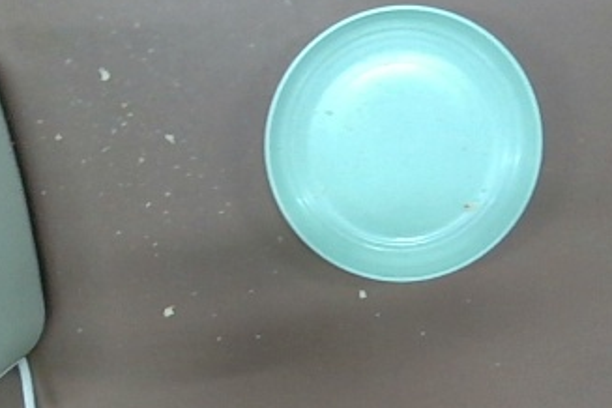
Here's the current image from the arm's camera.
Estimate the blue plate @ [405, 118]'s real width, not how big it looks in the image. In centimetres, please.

About 19.7 centimetres

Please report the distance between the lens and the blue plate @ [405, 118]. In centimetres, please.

About 53.4 centimetres

